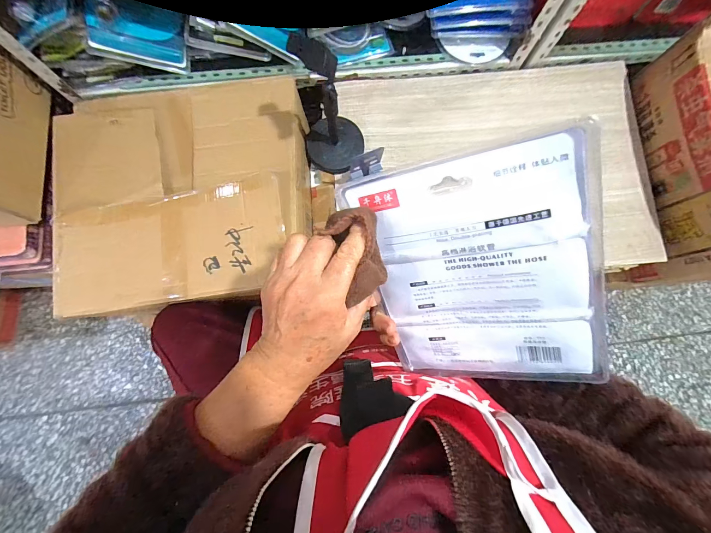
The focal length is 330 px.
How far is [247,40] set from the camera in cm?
57.9

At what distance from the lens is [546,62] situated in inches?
25.93

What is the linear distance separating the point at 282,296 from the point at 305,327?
0.031 meters

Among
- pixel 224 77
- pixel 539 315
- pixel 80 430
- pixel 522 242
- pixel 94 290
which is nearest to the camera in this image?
pixel 522 242

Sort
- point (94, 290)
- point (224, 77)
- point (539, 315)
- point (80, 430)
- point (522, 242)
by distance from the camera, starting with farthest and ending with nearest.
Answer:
point (80, 430) → point (224, 77) → point (94, 290) → point (539, 315) → point (522, 242)

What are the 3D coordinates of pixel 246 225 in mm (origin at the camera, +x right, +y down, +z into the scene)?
(-186, -70, 558)

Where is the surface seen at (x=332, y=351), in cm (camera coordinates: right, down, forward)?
(-1.9, 7.0, 26.9)

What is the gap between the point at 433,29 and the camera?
0.604m

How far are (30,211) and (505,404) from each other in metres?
0.797

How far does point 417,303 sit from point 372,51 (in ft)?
1.832

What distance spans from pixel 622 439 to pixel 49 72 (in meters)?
0.952

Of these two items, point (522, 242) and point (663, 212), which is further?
point (663, 212)

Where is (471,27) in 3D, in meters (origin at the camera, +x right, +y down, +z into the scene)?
(0.219, -0.450, 0.616)

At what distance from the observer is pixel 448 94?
65.8cm

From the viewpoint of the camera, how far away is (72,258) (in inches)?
23.05

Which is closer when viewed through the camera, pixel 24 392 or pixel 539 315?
pixel 539 315

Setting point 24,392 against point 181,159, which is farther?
point 24,392

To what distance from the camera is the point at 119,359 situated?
3.188 ft

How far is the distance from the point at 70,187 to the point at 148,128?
0.586ft

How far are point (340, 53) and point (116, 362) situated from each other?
3.399ft

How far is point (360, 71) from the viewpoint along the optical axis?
0.650m

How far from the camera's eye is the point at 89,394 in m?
0.963

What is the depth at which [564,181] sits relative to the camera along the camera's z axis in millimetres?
222
